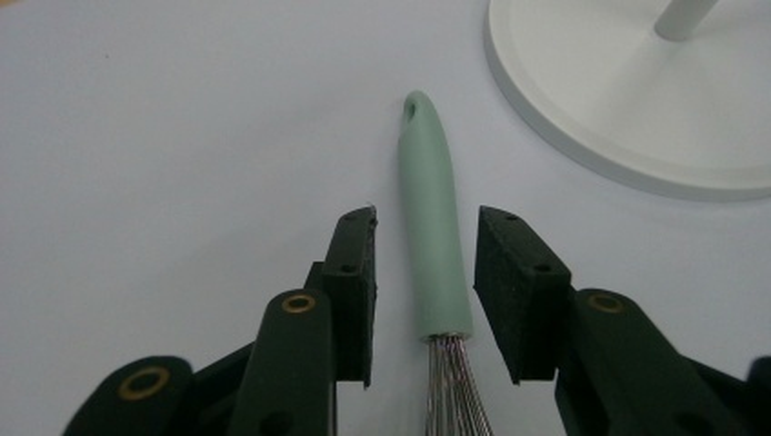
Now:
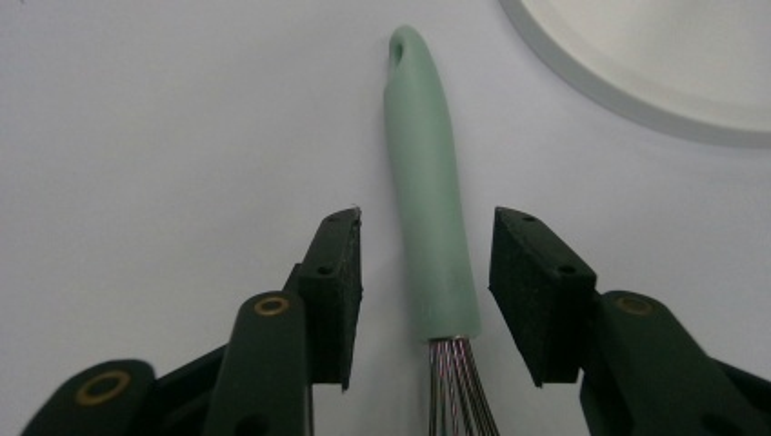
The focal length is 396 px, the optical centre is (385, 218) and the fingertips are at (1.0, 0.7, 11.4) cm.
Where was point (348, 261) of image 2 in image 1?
[369, 259]
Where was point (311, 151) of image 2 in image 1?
[334, 184]
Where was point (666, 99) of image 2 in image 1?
[628, 159]
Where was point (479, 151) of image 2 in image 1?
[474, 192]
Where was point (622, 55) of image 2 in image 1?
[594, 124]
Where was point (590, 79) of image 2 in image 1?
[567, 141]
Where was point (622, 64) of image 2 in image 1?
[594, 131]
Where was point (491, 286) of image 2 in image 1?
[476, 284]
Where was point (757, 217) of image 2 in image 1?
[704, 256]
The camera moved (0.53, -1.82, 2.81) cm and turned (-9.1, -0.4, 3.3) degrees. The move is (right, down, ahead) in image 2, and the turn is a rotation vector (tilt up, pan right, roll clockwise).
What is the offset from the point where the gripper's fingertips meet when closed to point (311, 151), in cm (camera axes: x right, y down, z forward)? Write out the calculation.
In image 1: (334, 184)
Lens distortion: small
Corrected for the turn = (334, 184) rotated by (9.1, 0.4, -3.3) degrees = (332, 122)
Disparity in y = 122 − 151 = -29 px
Pixels from centre = 122 − 218 = -96 px
Depth = (focal length × move down − pixels from centre × move ahead) / disparity = (396 × (-1.82) − (-96) × 2.81) / (-29) = (-720.72 − (-269.76)) / (-29) = -450.96 / (-29) = 15.6 cm
Right of the camera = (x − centre x) × depth / focal length = (311 − 385) × 15.6 / 396 = -2.9 cm
Down from the camera = (y − centre y) × depth / focal length = (151 − 218) × 15.6 / 396 = -2.6 cm
From the fingertips = (right, down, depth) − fingertips = (-2.9, -2.6, 15.6) − (1.0, 0.7, 11.4) = (-3.9, -3.3, 4.2) cm
Between the fingers? no
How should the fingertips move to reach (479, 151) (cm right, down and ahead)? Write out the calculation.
In image 1: (474, 192)
Lens distortion: small
Corrected for the turn = (474, 192) rotated by (9.1, 0.4, -3.3) degrees = (476, 122)
Disparity in y = 122 − 151 = -29 px
Pixels from centre = 122 − 218 = -96 px
Depth = (focal length × move down − pixels from centre × move ahead) / disparity = (396 × (-1.82) − (-96) × 2.81) / (-29) = (-720.72 − (-269.76)) / (-29) = -450.96 / (-29) = 15.6 cm
Right of the camera = (x − centre x) × depth / focal length = (479 − 385) × 15.6 / 396 = 3.7 cm
Down from the camera = (y − centre y) × depth / focal length = (151 − 218) × 15.6 / 396 = -2.6 cm
From the fingertips = (right, down, depth) − fingertips = (3.7, -2.6, 15.6) − (1.0, 0.7, 11.4) = (2.7, -3.3, 4.2) cm
Between the fingers? no
